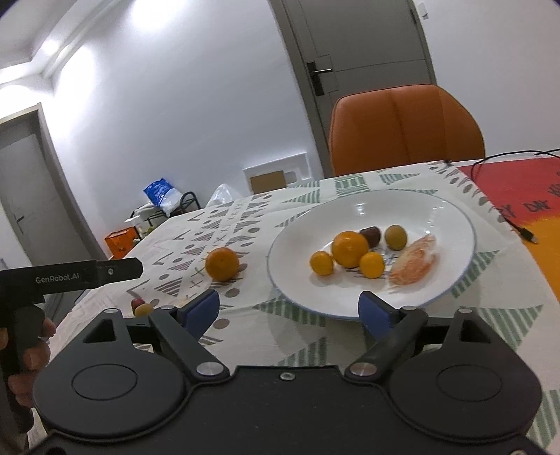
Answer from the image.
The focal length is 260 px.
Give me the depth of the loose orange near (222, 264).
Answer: Around 30.3 centimeters.
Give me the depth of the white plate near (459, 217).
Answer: Around 22.0 centimeters.
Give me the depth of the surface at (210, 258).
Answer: Around 30.6 centimeters.
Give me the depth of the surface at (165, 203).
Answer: Around 177.9 centimeters.
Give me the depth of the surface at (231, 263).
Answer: Around 30.7 centimeters.
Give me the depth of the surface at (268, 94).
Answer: Around 151.0 centimeters.
